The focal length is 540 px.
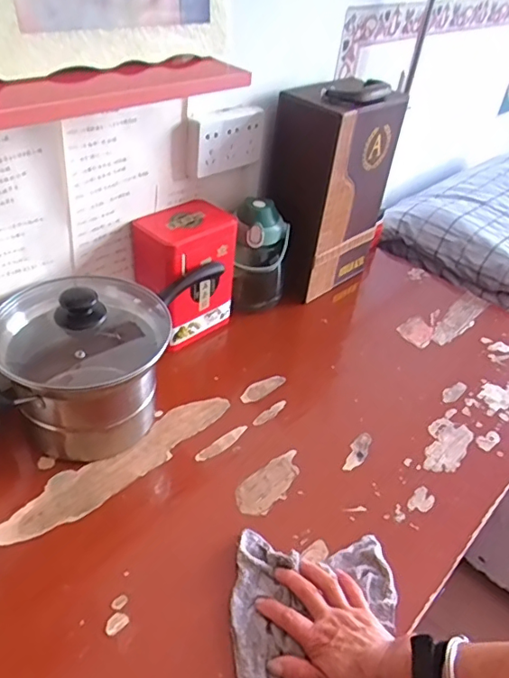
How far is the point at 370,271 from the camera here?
1.185 m

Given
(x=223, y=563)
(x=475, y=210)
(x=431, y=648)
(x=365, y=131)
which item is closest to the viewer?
(x=431, y=648)

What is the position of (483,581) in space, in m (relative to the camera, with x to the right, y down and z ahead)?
(0.570, 0.604, 1.354)

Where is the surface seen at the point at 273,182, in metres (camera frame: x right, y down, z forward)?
(0.033, -0.263, 0.914)

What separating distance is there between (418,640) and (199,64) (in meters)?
0.658

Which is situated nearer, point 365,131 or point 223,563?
point 223,563

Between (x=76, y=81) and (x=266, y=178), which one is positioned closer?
(x=76, y=81)

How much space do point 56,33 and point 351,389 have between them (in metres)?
0.601

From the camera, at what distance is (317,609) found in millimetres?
548

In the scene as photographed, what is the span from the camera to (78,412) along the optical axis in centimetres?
66.3

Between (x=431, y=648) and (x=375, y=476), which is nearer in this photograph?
(x=431, y=648)

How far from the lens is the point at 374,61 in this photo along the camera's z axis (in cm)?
113.8

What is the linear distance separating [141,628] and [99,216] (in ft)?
1.664

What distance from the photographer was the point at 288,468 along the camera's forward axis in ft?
2.350

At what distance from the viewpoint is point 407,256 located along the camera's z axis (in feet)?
3.970

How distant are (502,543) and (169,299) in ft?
3.332

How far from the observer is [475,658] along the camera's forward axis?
41.2 cm

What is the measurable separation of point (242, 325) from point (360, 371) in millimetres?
222

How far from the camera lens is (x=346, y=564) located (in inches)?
24.38

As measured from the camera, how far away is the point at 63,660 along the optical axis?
1.705 ft

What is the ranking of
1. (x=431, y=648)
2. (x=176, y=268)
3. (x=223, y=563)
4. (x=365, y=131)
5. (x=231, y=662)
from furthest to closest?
1. (x=365, y=131)
2. (x=176, y=268)
3. (x=223, y=563)
4. (x=231, y=662)
5. (x=431, y=648)

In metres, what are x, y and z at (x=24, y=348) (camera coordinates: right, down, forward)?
(-0.287, 0.012, 0.679)

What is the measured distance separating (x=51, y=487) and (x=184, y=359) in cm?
29.2
